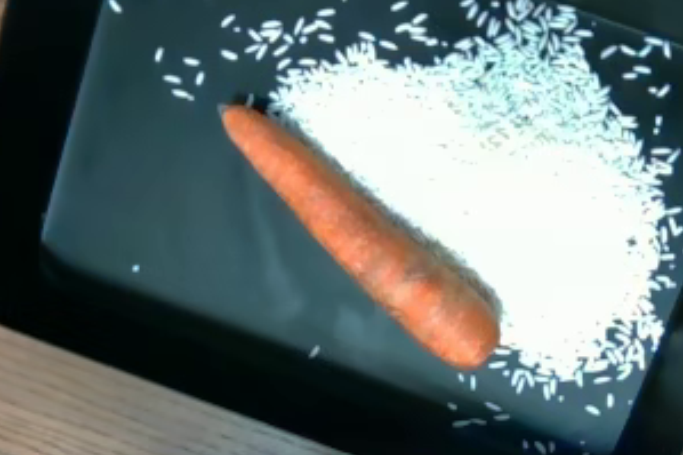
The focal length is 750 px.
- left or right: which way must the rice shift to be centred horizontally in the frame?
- Left.
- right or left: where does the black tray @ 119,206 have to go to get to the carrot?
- Right.
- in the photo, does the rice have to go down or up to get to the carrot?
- Down.
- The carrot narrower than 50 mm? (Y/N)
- Y.
